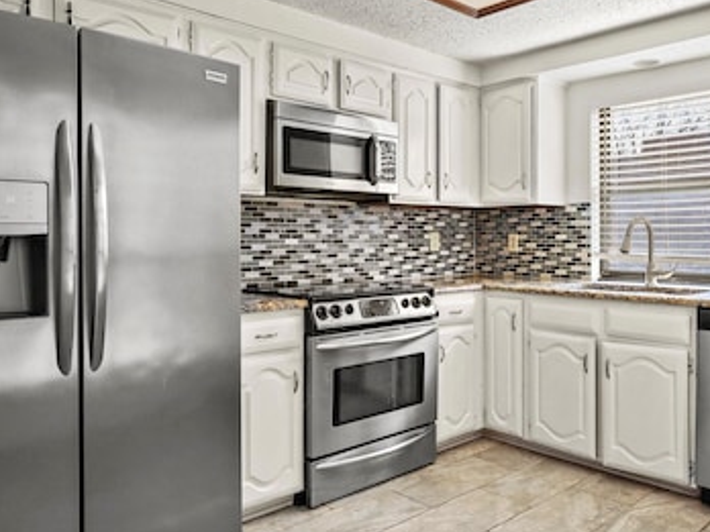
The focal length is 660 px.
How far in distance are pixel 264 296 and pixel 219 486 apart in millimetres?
971

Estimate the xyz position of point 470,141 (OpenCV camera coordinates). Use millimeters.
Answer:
(735, -785, 4086)

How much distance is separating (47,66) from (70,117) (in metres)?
0.15

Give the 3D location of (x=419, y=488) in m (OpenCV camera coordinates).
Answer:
(0.31, 1.06, 3.13)

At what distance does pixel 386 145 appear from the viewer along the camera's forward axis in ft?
11.5

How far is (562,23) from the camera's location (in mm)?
3246

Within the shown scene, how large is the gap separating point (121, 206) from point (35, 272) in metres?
0.31

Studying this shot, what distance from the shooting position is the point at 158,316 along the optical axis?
2.25 meters

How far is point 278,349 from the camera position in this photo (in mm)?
2886

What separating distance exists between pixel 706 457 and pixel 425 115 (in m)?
2.34

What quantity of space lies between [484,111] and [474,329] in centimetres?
142

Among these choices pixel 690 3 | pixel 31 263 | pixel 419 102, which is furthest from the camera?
pixel 419 102

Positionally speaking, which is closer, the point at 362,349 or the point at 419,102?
the point at 362,349

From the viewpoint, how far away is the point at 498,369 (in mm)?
3671

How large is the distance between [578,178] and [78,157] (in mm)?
2904

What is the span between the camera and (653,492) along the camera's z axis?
2.94 metres

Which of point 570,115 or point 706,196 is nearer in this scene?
point 706,196

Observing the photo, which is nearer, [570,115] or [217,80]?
[217,80]

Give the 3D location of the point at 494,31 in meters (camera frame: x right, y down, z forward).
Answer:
(0.75, -1.24, 3.41)

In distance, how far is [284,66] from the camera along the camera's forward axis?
125 inches

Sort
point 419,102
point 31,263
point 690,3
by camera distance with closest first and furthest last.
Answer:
point 31,263 < point 690,3 < point 419,102

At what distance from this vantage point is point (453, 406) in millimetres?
3612

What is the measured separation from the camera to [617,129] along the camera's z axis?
12.5ft
